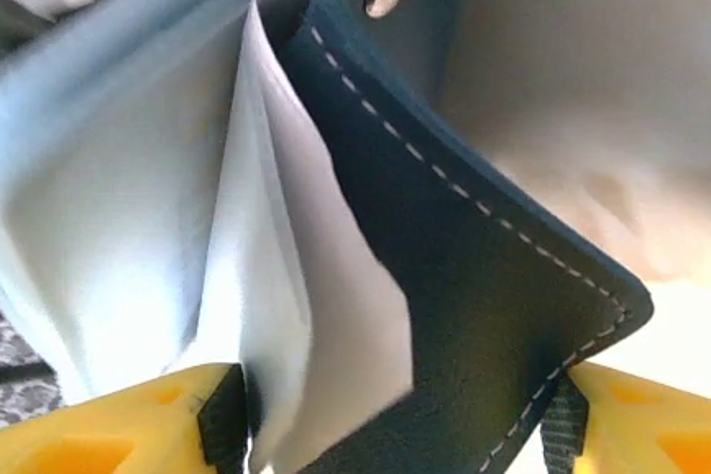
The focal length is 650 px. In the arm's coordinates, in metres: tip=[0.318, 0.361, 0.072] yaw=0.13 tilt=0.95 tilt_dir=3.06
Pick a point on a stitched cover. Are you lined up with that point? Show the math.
Stitched cover: pixel (477, 291)
Where the gripper would land if lowered straight down: (397, 393)
Gap right in the image ≈ 0.014 m
Gap up in the image ≈ 0.022 m
Image right, in the arm's axes = (cos(yaw), sin(yaw)) = (cos(0.13), sin(0.13)) = (0.992, 0.130)
Image up, in the arm's axes = (-sin(yaw), cos(yaw)) = (-0.130, 0.992)
Move = gap right × image right + gap up × image up = 0.014 × (0.992, 0.130) + 0.022 × (-0.130, 0.992) = (0.011, 0.024) m
New position = tip + move = (0.318, 0.361) + (0.011, 0.024) = (0.329, 0.385) m
Distance to move = √(0.011² + 0.024²) = 0.026 m
Lined up (within 0.02 m)? 0.026 ≥ 0.02, so no
